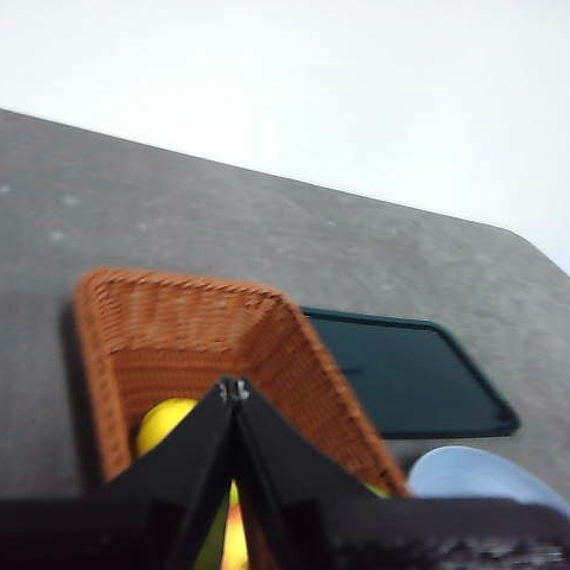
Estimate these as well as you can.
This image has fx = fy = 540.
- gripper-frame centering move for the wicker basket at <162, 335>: 0.06 meters left and 0.12 meters down.
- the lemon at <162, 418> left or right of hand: Left.
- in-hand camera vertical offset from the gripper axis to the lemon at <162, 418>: 0.12 meters down.
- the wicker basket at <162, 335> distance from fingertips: 0.33 meters.
